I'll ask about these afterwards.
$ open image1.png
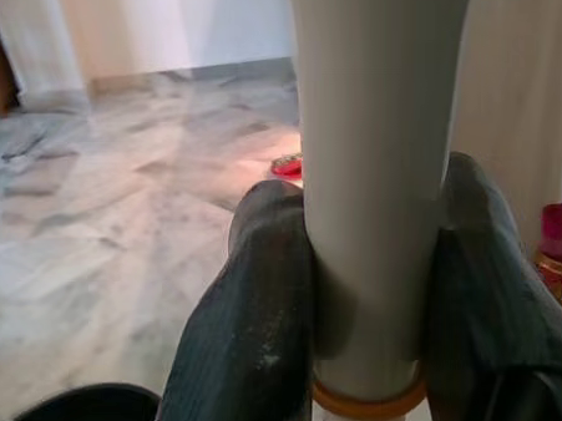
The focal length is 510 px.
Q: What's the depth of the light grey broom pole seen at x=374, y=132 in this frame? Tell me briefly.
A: Maybe 6.1 centimetres.
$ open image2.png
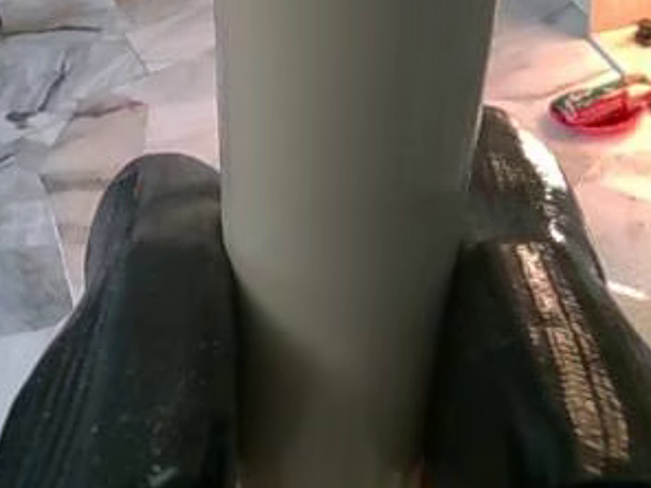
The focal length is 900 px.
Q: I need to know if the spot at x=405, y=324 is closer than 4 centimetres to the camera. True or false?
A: False
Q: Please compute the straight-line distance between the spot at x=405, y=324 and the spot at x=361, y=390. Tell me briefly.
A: Estimated: 0.7 centimetres.
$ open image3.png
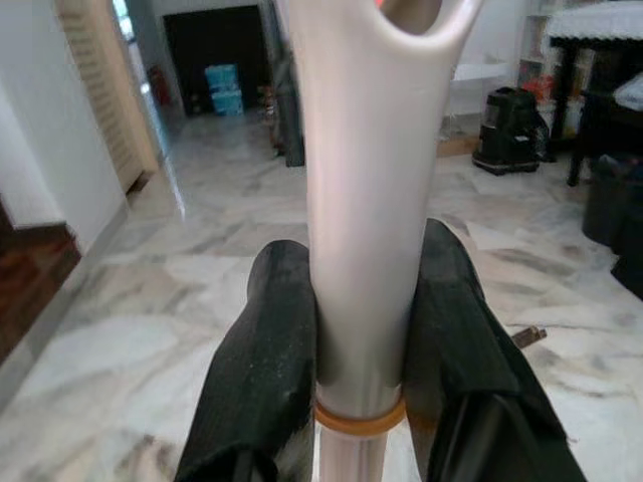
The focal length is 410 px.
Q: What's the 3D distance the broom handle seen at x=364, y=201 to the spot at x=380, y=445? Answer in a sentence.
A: That's roughly 7.6 centimetres.
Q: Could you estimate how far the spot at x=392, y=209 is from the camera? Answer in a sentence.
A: The spot at x=392, y=209 sits about 6.4 centimetres away.
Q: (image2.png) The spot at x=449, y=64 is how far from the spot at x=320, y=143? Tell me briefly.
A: Around 1.1 centimetres, point to point.
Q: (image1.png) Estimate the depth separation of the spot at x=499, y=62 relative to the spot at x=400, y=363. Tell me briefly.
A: Looks like 79.3 centimetres.
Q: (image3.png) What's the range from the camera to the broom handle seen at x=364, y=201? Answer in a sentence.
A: The camera is 6.3 centimetres from the broom handle seen at x=364, y=201.
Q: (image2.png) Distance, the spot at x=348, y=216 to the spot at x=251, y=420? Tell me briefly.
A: Approximately 2.5 centimetres.
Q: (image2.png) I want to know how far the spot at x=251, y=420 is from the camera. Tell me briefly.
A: Estimated at 8.4 centimetres.
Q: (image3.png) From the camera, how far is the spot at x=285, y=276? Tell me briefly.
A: 7.8 centimetres.
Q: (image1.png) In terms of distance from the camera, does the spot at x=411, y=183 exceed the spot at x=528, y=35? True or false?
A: False
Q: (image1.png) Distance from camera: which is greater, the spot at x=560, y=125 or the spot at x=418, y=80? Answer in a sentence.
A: The more distant is the spot at x=560, y=125.
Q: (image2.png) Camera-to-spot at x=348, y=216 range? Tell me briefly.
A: Somewhere near 6.9 centimetres.
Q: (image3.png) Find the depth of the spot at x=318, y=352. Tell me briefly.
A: Estimated at 8.4 centimetres.
